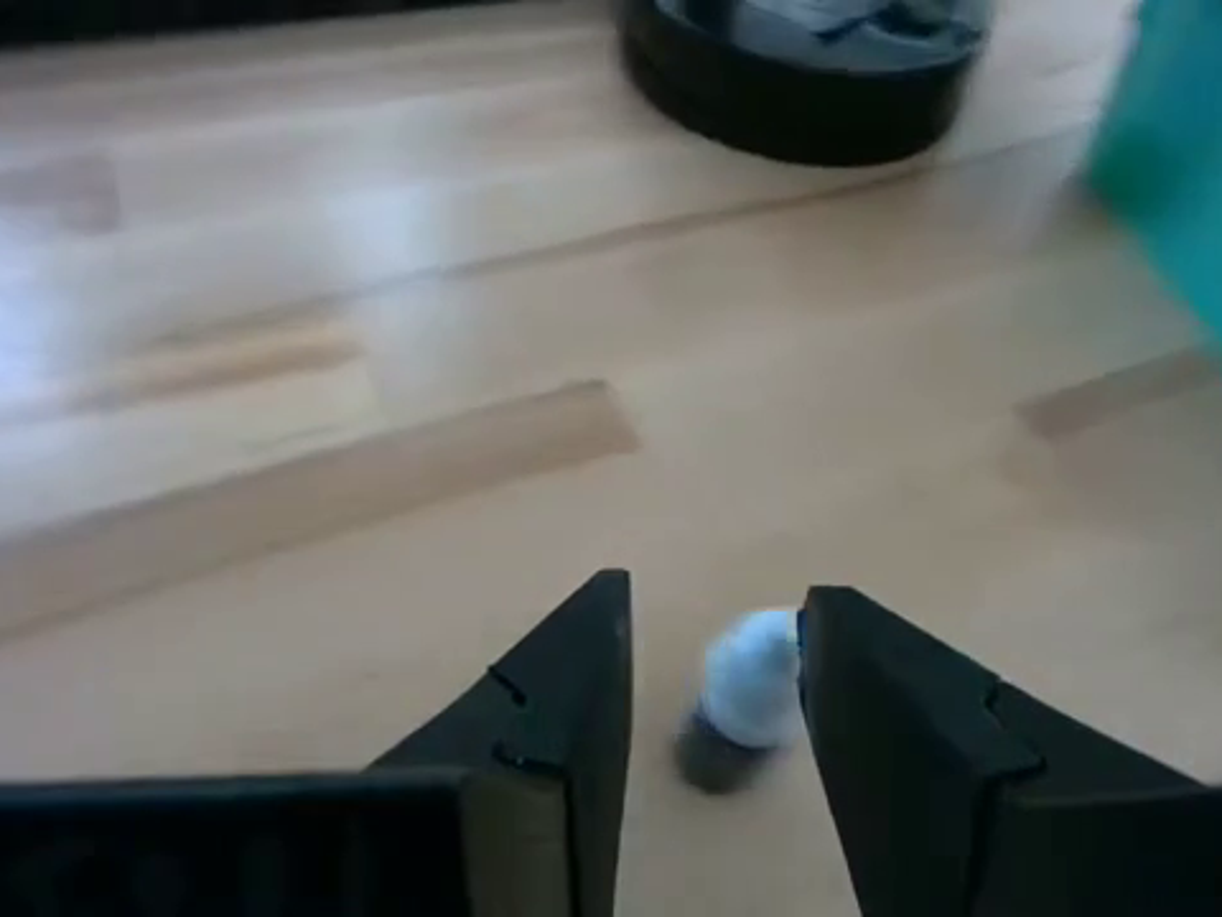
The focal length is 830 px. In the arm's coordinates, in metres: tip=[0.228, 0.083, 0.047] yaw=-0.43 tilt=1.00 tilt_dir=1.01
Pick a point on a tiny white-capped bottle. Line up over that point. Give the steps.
Tiny white-capped bottle: pixel (739, 704)
Spot straight below the gripper: (651, 739)
Error right in the image ≈ 0.011 m
Error up in the image ≈ 0.001 m
Image right, in the arm's axes = (cos(yaw), sin(yaw)) = (cos(-0.43), sin(-0.43)) = (0.909, -0.417)
Image up, in the arm's axes = (-sin(yaw), cos(yaw)) = (0.417, 0.909)
Move = error right × image right + error up × image up = 0.011 × (0.909, -0.417) + 0.001 × (0.417, 0.909) = (0.010, -0.004) m
Target = tip + move = (0.228, 0.083) + (0.010, -0.004) = (0.238, 0.079) m
Length of the move = √(0.010² + (-0.004)²) = 0.011 m
Lined up before moving (within 0.02 m)? 0.011 < 0.02, so yes
